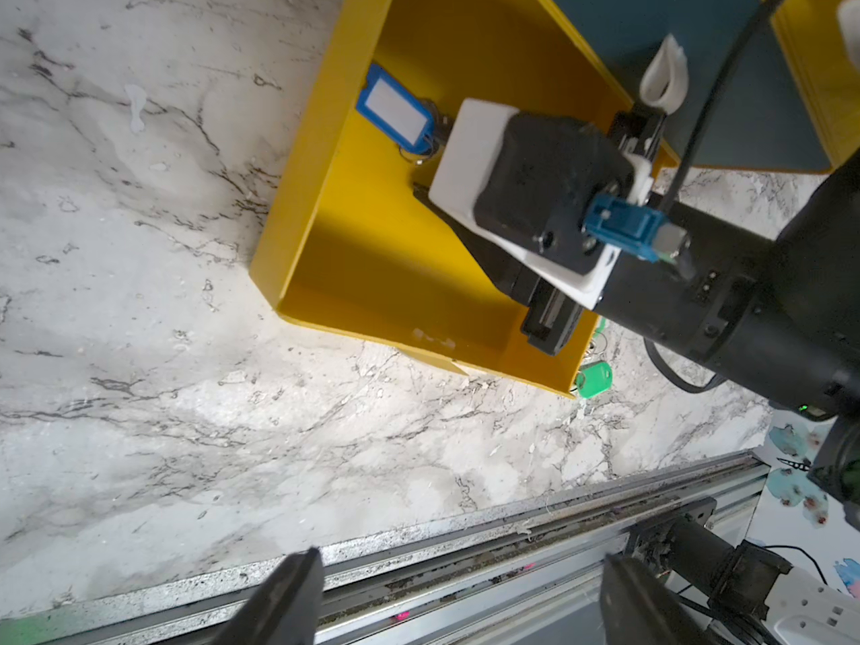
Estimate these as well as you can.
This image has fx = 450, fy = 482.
The blue tag at 387,105, left or right of the fingertips, and how much?
2.8 cm left

What's the left-right, up-down, front-back correction to get the jaws on the yellow plastic drawer at 361,268?
5.2 cm left, 0.0 cm up and 16.4 cm forward

Report the depth value at the blue tag at 387,105.
17.8 cm

Teleop check: in the wrist view, should I jog up or down to line up with the blue tag at 387,105, and how far?
7.7 cm up

